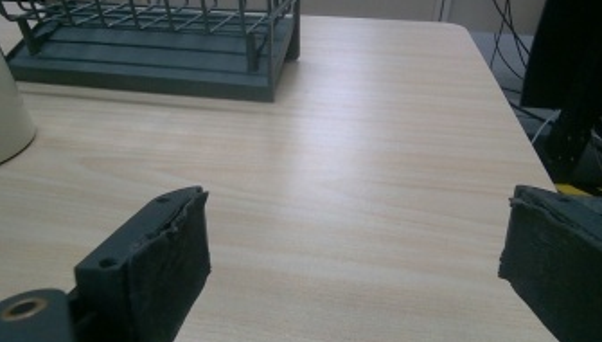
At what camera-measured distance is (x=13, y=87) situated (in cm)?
24.0

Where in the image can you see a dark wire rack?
[157, 36]

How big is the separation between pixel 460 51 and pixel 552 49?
1.079 m

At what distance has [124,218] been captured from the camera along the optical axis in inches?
7.64

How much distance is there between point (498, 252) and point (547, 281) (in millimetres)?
100

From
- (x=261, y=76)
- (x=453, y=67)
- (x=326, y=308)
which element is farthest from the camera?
(x=453, y=67)

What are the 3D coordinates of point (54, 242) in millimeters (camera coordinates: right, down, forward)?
(-112, 32, 181)

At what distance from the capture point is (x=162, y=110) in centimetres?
28.7

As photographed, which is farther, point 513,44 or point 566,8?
point 513,44

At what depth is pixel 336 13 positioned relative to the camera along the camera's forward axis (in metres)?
1.581

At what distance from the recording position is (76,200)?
0.672 feet

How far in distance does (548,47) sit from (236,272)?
4.627 ft

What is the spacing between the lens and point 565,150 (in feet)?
4.237

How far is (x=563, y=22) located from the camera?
1.163m

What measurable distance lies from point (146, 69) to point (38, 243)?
17.3 centimetres

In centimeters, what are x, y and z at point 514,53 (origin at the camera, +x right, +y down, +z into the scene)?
(84.5, -46.6, 150.6)

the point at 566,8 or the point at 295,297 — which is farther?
the point at 566,8

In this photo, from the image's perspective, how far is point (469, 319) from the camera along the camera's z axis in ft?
0.474
